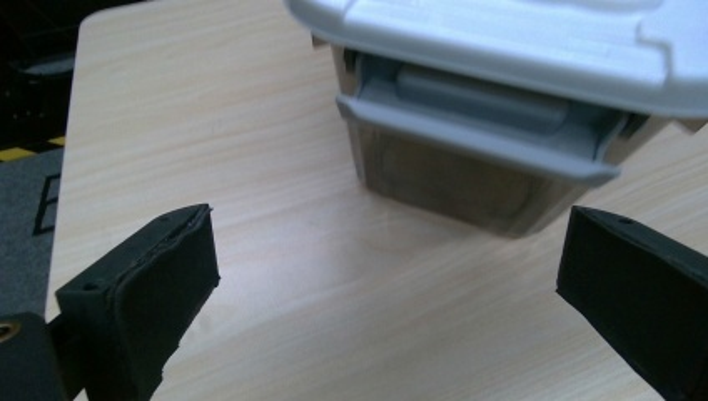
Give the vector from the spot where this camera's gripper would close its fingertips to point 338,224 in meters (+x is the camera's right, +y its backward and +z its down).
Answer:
(-0.020, -0.114, 0.008)

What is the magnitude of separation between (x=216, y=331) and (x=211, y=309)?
1.3 centimetres

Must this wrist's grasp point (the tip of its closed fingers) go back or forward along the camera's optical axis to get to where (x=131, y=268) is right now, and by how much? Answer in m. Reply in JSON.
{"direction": "back", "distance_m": 0.052}

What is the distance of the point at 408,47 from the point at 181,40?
0.971 feet

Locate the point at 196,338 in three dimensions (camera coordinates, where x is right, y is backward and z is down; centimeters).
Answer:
(-8.5, -19.3, 7.4)

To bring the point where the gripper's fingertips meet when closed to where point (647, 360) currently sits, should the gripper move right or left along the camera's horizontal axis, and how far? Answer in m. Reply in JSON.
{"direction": "right", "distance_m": 0.046}

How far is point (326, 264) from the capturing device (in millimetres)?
214

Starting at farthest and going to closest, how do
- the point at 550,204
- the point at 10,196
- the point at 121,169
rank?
1. the point at 10,196
2. the point at 121,169
3. the point at 550,204

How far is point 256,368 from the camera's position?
18.5cm

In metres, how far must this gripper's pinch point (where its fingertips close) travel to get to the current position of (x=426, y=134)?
0.06

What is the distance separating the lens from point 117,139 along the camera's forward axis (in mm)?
276

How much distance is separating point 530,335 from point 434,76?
0.467 ft

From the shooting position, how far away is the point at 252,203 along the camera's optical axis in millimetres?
239

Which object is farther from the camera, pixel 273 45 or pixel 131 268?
pixel 273 45

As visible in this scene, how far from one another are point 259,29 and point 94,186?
0.679 ft

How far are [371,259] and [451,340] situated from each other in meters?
0.06

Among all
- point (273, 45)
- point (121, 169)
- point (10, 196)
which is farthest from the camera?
point (10, 196)

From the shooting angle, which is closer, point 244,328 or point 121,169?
point 244,328

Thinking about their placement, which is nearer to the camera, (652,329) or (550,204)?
(652,329)

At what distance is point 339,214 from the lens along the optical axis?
0.758ft

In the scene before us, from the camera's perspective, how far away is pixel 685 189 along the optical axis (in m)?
0.24

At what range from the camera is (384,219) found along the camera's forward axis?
0.23 meters

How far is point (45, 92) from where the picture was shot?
4.384 feet

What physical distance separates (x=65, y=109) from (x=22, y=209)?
0.41 meters

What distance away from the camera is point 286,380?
0.18 m

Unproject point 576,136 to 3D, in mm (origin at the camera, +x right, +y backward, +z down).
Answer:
(95, -154, -28)

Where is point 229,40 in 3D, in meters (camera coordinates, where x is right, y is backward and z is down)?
(-0.119, -0.343, -0.152)
